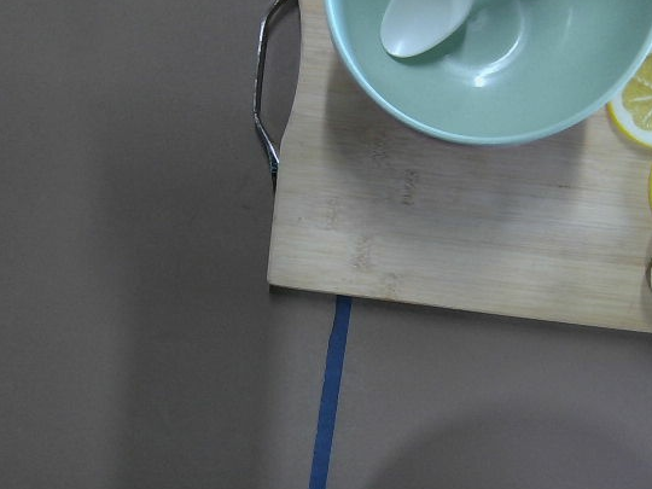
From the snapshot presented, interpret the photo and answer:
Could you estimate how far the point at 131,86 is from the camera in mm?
313

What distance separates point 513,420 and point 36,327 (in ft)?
0.914

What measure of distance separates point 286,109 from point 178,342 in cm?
14.6

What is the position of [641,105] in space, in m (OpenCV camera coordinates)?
(0.165, -0.072, 0.283)

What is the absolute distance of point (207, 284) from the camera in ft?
1.050

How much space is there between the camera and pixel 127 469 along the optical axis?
33.4 cm

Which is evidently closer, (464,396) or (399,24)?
(399,24)

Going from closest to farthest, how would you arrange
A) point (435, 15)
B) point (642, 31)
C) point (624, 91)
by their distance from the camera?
point (642, 31) < point (435, 15) < point (624, 91)

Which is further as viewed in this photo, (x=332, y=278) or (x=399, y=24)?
(x=332, y=278)

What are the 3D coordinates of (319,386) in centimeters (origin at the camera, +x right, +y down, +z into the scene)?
(-0.4, 8.1, 32.0)

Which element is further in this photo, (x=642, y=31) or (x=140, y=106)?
(x=140, y=106)

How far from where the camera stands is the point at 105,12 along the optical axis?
1.019 feet

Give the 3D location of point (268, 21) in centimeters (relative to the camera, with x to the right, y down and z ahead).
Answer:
(-3.1, -12.2, 30.3)

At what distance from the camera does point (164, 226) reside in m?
0.319

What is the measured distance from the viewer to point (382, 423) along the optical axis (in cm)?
32.0

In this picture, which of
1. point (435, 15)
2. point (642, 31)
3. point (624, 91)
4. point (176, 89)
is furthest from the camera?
point (176, 89)

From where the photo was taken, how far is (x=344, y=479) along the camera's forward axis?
0.324 m

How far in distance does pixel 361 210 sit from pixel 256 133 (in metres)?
0.073

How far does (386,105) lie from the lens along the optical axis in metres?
0.225

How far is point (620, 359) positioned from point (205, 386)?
23.4 centimetres

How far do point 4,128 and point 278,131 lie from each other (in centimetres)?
15.6

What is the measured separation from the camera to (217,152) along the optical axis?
31.3 centimetres
